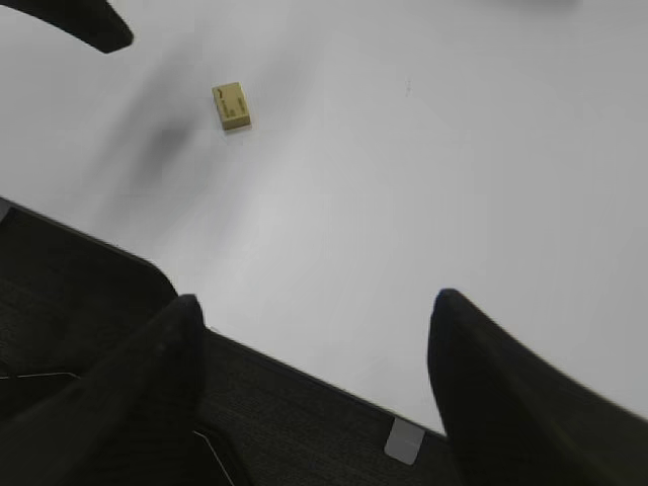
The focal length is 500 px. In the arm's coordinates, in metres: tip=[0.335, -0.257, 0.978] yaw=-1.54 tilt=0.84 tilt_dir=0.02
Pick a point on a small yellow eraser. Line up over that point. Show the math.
Small yellow eraser: at (228, 95)
Going straight down, the gripper lands at: (308, 427)
Offset right in the image ~ -0.062 m
Offset up in the image ~ 0.210 m
Image right, in the arm's axes = (cos(yaw), sin(yaw)) = (cos(-1.54), sin(-1.54)) = (0.031, -1.000)
Image up, in the arm's axes = (-sin(yaw), cos(yaw)) = (1.000, 0.031)
Move = offset right * image right + offset up * image up = -0.062 * (0.031, -1.000) + 0.210 * (1.000, 0.031) = (0.208, 0.069) m
Goal = tip + move = (0.335, -0.257) + (0.208, 0.069) = (0.543, -0.188) m
Distance to move = sqrt(0.208**2 + 0.069**2) = 0.219 m
Lined up already (within 0.02 m)? 0.219 >= 0.02, so no
